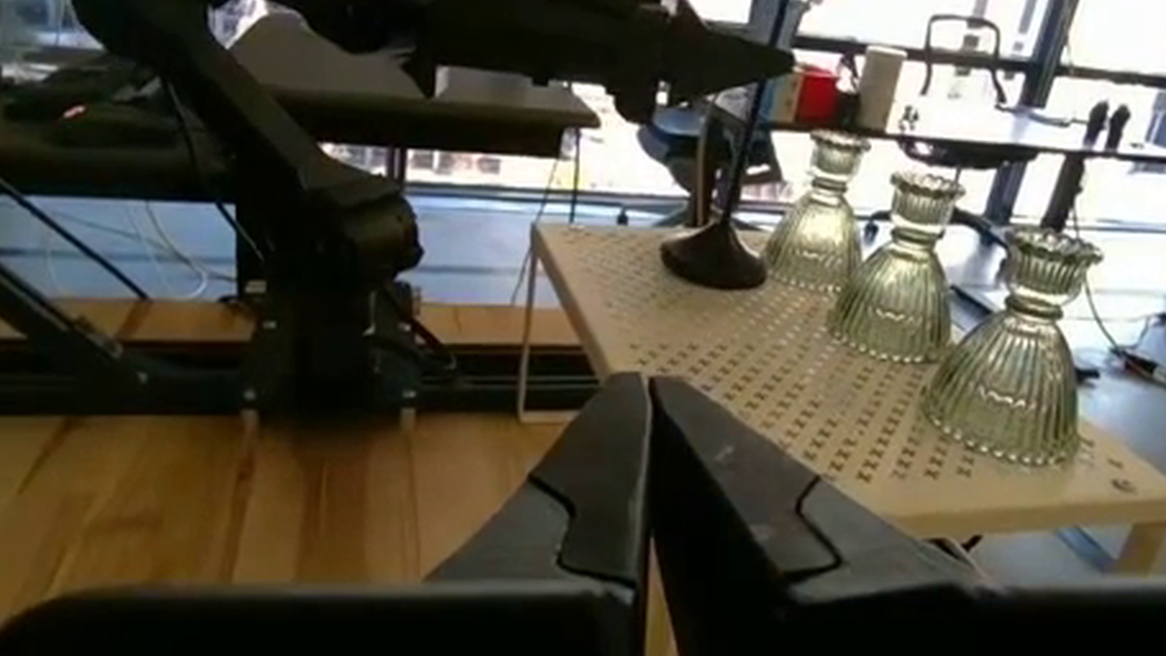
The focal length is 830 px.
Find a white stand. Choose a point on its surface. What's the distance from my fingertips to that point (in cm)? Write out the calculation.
Where the fingertips would meet: pixel (661, 404), depth ≈ 10.9 cm
White stand: pixel (870, 416), depth ≈ 37.5 cm
Forward = object depth - fingertip depth = 37.5 - 10.9 = 26.6 cm
Right of the fingertips ≈ 12.0 cm
Down from the fingertips ≈ 5.1 cm
Total distance = √(forward² + right² + down²) = √(26.6² + 12.0² + 5.1²) = 29.6 cm
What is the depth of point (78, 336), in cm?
53.9
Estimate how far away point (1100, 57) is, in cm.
396.0
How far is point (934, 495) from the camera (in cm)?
32.3
